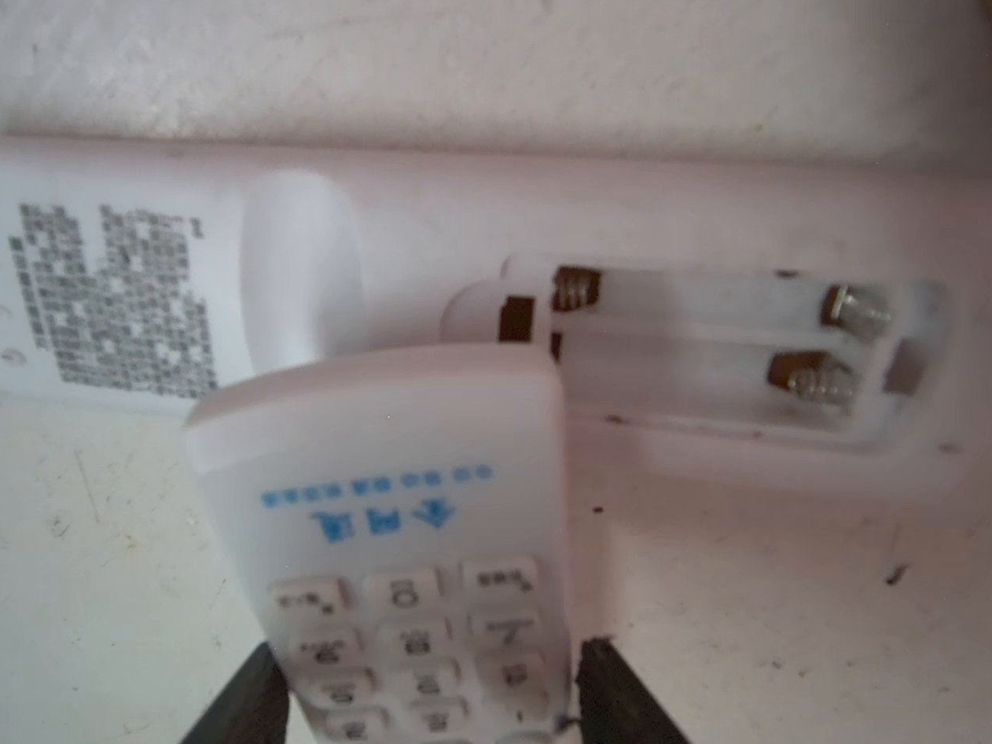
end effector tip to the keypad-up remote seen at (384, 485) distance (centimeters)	4.4
